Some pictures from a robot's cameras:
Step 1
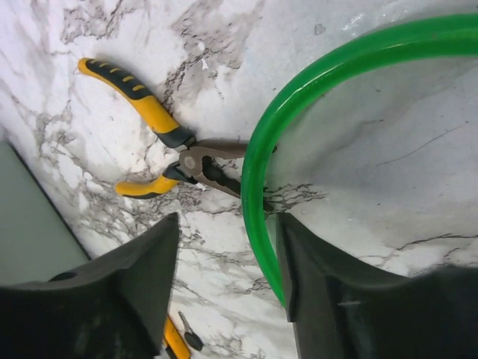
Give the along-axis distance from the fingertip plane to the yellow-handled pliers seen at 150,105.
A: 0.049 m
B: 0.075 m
B
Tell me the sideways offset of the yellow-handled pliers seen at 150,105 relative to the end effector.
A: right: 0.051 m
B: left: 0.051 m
B
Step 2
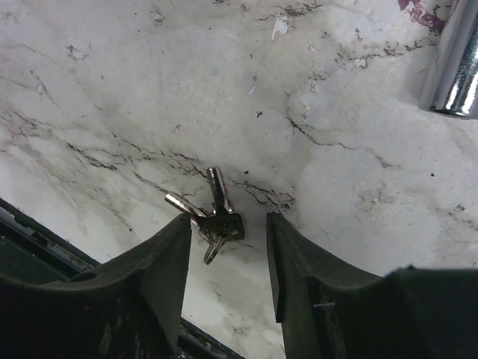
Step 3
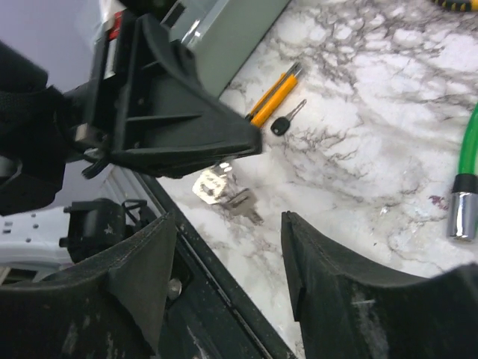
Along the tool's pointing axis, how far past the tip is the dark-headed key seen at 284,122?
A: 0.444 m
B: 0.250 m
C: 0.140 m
B
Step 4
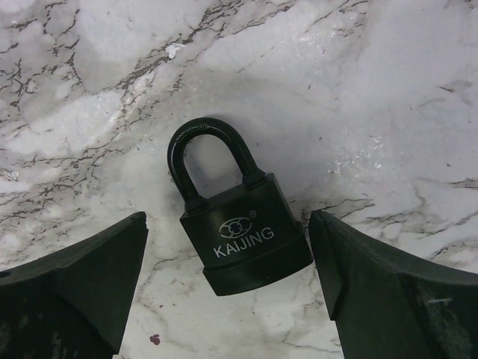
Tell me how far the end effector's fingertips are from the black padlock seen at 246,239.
0.013 m
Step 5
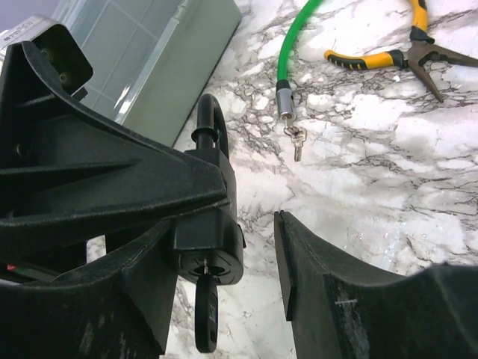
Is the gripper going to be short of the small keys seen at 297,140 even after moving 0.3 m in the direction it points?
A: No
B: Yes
A
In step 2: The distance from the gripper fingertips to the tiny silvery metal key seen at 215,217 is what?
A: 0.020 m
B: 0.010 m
B
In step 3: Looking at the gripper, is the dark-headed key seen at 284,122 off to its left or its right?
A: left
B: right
B
